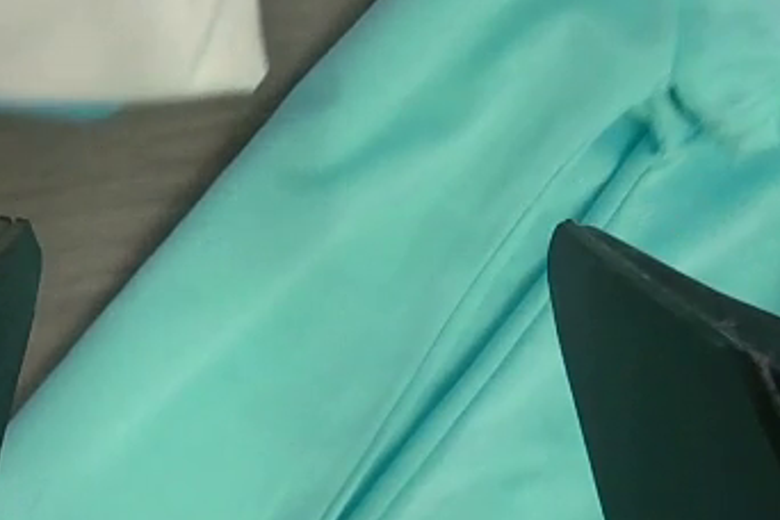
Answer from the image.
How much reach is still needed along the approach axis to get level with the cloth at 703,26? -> 5.9 inches
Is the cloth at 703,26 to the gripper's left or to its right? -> right
